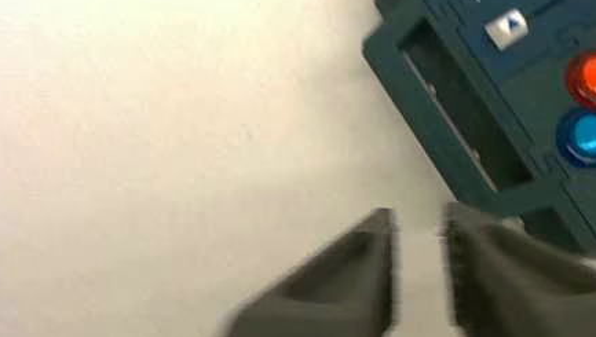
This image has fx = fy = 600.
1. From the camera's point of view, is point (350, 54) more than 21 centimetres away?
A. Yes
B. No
A.
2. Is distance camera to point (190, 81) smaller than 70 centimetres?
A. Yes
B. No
A.
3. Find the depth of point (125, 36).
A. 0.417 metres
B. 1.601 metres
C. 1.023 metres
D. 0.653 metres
A.
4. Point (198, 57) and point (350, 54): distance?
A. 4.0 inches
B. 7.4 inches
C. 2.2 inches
A.
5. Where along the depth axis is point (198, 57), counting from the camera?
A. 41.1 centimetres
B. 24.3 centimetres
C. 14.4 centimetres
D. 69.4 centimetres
A.
